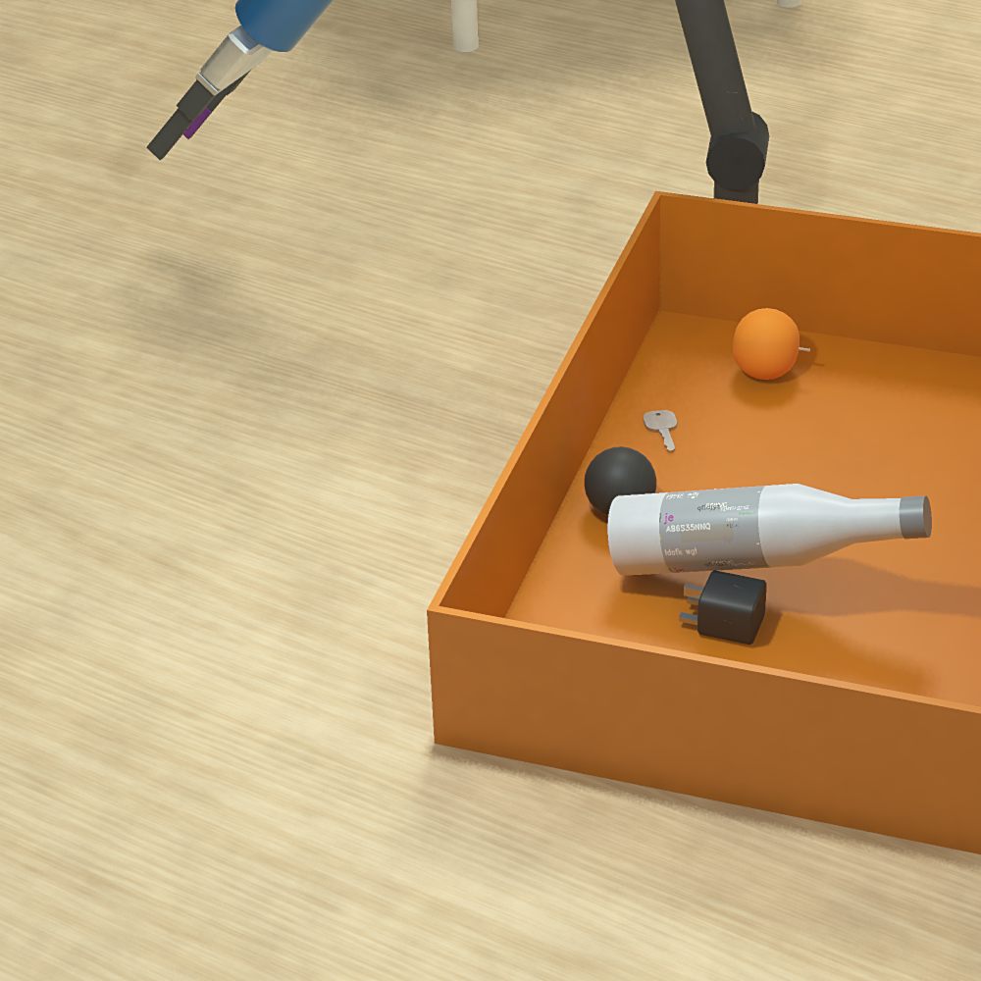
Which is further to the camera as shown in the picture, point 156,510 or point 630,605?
point 156,510

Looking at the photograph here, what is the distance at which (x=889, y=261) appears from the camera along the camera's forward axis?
190.5 cm

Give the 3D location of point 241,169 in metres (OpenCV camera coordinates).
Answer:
(-0.251, -0.324, 2.253)

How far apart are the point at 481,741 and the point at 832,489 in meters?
0.407

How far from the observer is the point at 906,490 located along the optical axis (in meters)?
1.777

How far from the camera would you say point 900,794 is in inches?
57.04

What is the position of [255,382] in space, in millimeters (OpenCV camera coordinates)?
(-204, -94, 1936)

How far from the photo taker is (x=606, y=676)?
4.823ft

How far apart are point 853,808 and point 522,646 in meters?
0.243

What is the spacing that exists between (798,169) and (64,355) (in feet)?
2.468

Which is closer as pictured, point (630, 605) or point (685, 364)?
point (630, 605)

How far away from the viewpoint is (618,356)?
6.180 ft

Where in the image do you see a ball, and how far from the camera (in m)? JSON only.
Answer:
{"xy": [618, 477], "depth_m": 1.720}

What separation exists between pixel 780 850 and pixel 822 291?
63.6 centimetres

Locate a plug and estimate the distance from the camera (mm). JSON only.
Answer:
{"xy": [727, 606], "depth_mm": 1612}

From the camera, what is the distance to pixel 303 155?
2.273 m

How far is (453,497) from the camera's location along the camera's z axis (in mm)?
1791

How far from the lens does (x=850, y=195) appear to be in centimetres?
217.4

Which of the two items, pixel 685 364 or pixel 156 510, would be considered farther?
pixel 685 364
